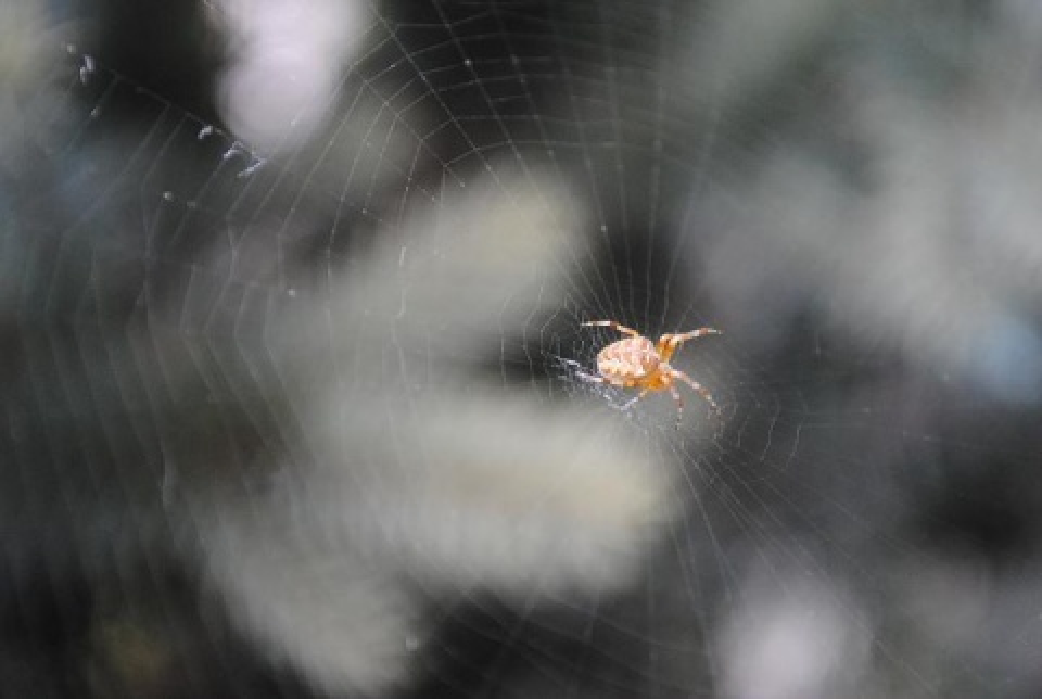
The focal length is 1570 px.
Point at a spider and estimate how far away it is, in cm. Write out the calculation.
Pixel: (647, 363)
Opposite edges: (582, 324), (710, 394)
Span in pixels = √((710 - 582)² + (394 - 324)²) = 146 px
Real span ≈ 2.6 cm
Depth = focal length × real span / span in pixels = 1570 × 2.6 / 146 = 28.0 cm
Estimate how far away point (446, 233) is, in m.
0.19
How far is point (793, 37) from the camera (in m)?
0.20
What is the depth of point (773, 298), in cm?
21.4
